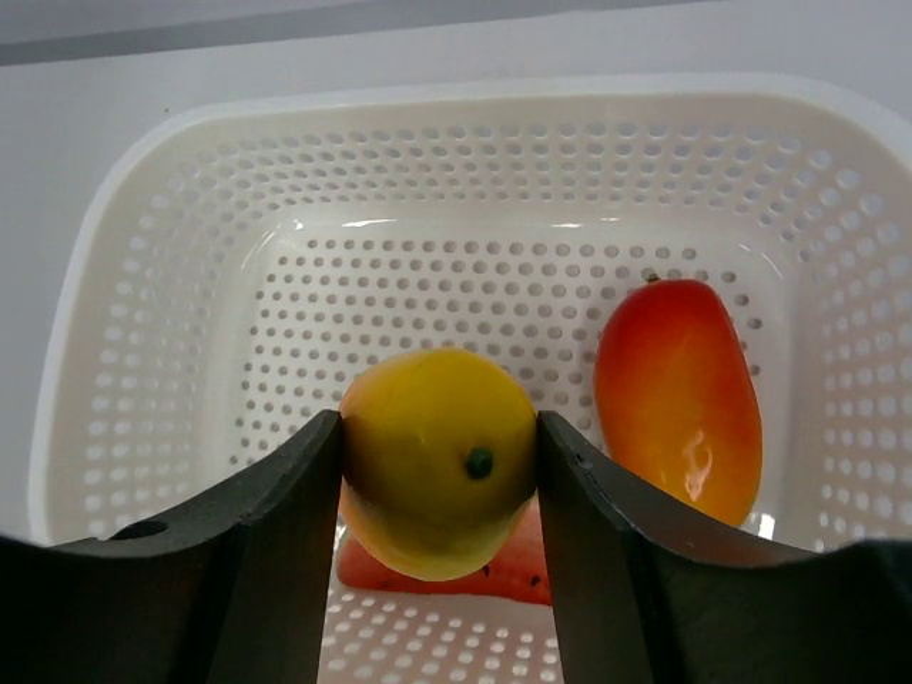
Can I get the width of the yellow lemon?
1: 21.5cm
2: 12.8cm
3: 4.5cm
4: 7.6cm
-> 3
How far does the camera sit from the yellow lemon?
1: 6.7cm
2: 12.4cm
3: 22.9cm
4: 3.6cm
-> 2
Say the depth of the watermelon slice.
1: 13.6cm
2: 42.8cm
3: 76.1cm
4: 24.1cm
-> 4
